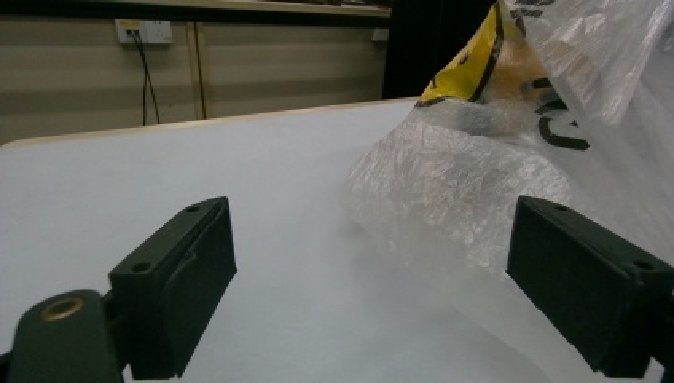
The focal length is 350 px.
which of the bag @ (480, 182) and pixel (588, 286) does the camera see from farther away The bag @ (480, 182).
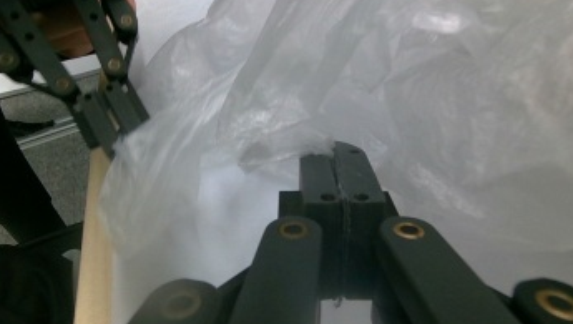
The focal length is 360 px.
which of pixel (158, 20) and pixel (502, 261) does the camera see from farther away Pixel (158, 20).
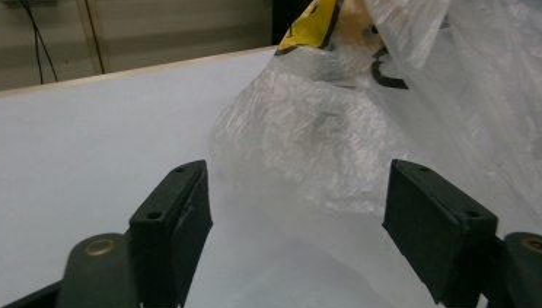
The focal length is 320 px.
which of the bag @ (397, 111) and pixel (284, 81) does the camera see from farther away Pixel (284, 81).
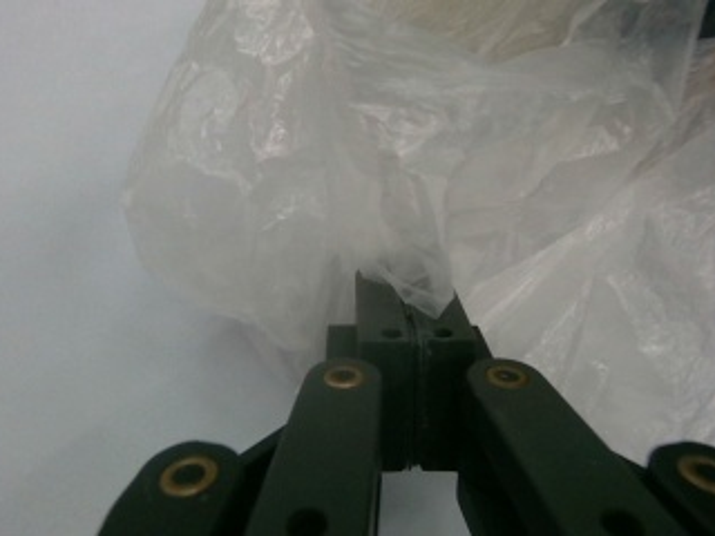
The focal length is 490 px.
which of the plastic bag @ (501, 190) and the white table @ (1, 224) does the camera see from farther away The plastic bag.
